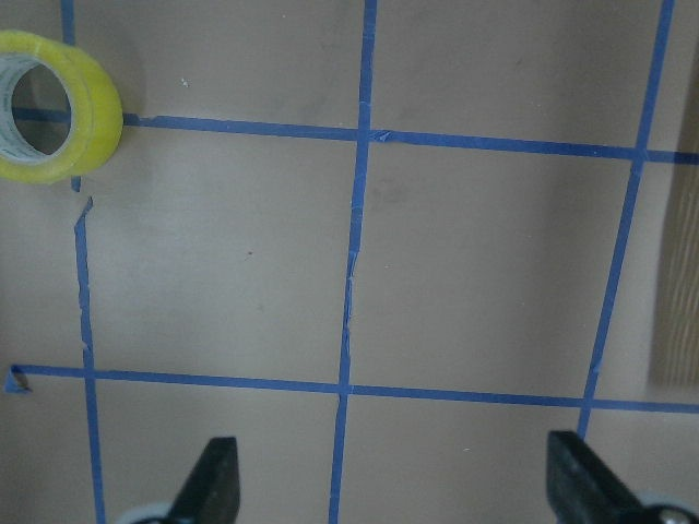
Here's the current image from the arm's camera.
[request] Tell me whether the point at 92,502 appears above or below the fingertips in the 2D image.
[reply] Below
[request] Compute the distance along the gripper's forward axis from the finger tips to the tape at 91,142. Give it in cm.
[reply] 24.5 cm
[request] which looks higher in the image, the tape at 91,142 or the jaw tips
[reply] The tape at 91,142
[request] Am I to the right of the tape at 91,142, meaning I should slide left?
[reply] Yep
